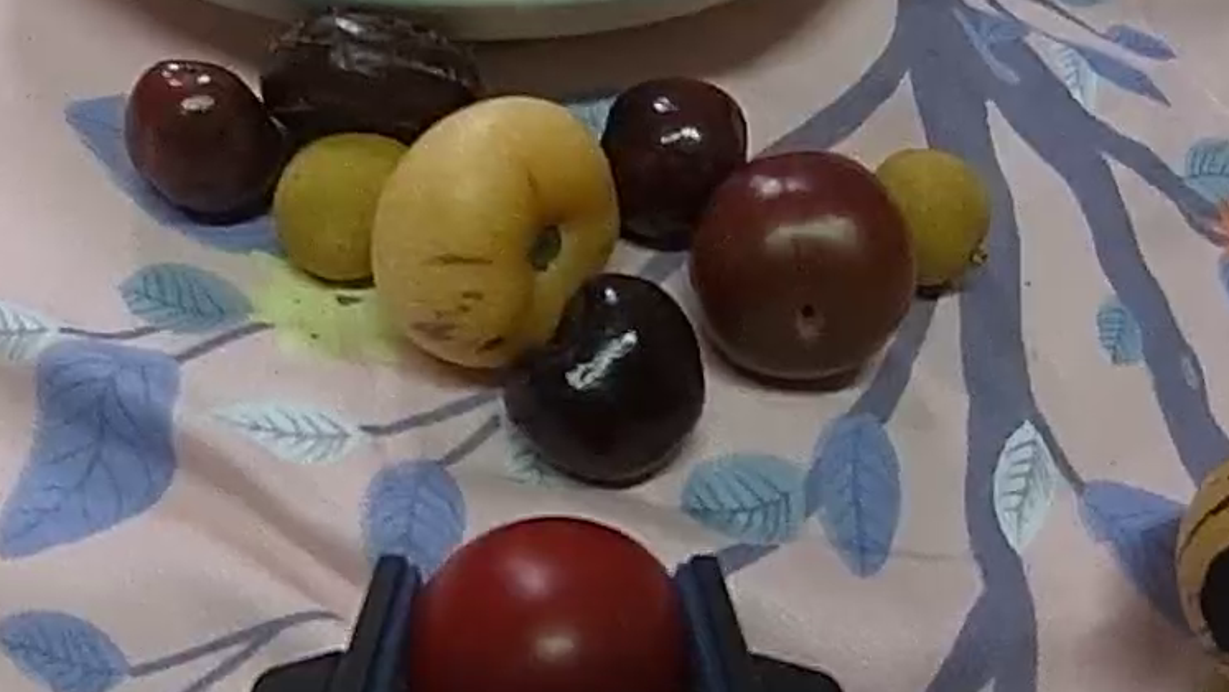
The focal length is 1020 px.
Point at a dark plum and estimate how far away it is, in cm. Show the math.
Pixel: (603, 378)
Endpoints: (544, 468), (682, 311)
Span in pixels = √((682 − 544)² + (468 − 311)²) = 209 px
True span ≈ 3.3 cm
Distance = focal length × true span ÷ span in pixels = 1020 × 3.3 ÷ 209 = 16.1 cm
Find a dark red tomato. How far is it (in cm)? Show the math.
Pixel: (804, 262)
Endpoints: (802, 150), (802, 389)
Span in pixels = 389 − 150 = 239 px
True span ≈ 4.1 cm
Distance = focal length × true span ÷ span in pixels = 1020 × 4.1 ÷ 239 = 17.5 cm
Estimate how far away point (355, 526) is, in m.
0.15
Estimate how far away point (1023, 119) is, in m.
0.23
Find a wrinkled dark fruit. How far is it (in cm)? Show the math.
Pixel: (368, 74)
Endpoints: (260, 80), (478, 74)
Span in pixels = √((478 − 260)² + (80 − 74)²) = 218 px
True span ≈ 4.2 cm
Distance = focal length × true span ÷ span in pixels = 1020 × 4.2 ÷ 218 = 19.7 cm
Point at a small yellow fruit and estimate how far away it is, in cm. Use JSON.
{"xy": [938, 213], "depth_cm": 18.7}
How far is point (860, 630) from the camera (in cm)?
15.6
